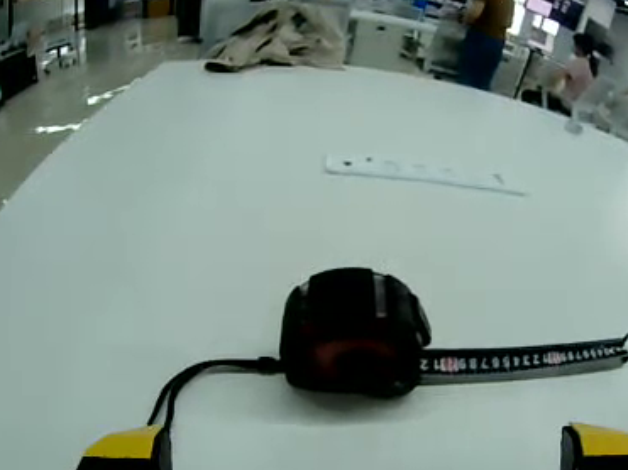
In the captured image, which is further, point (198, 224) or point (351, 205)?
point (351, 205)

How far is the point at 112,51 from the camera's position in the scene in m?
4.092

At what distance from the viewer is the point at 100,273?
0.289 meters

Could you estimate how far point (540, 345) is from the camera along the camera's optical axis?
0.782 ft

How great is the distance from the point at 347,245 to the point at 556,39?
4056 mm

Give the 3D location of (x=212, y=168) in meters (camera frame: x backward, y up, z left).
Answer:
(-0.433, 0.083, 0.129)

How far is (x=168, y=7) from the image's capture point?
4767 millimetres

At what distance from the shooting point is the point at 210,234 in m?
0.338

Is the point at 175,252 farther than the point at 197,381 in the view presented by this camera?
Yes

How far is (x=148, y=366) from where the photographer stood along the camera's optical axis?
227 mm

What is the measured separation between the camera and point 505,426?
20.0 cm

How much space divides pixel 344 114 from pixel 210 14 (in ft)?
2.542

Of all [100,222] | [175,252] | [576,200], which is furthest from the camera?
[576,200]

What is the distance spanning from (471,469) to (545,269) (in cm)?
25.0

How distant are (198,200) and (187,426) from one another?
0.243 metres

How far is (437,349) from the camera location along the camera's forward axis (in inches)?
9.45

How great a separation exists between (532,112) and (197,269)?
3.319ft

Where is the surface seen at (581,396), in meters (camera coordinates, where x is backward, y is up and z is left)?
(-0.212, -0.134, -0.215)

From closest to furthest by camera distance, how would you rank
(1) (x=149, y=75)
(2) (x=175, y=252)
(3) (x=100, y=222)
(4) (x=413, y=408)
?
(4) (x=413, y=408) → (2) (x=175, y=252) → (3) (x=100, y=222) → (1) (x=149, y=75)

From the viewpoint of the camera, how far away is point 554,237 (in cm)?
38.4

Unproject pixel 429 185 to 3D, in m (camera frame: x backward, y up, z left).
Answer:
(-0.444, 0.066, -0.146)

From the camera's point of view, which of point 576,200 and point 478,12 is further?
point 478,12

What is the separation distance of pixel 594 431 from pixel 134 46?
5792mm
